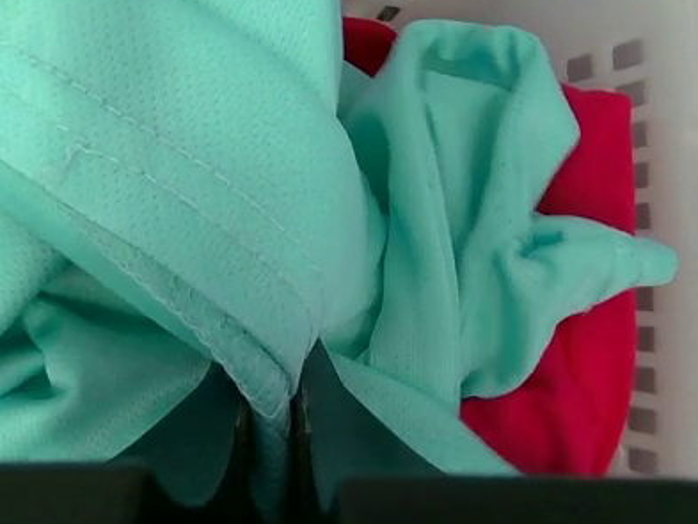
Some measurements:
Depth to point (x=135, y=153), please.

11.1 centimeters

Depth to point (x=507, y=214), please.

16.0 centimeters

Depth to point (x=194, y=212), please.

11.3 centimeters

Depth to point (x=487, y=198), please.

16.1 centimeters

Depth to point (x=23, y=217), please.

11.5 centimeters

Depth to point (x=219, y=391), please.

10.3 centimeters

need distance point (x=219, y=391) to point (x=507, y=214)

8.5 centimeters

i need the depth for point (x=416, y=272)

15.1 centimeters

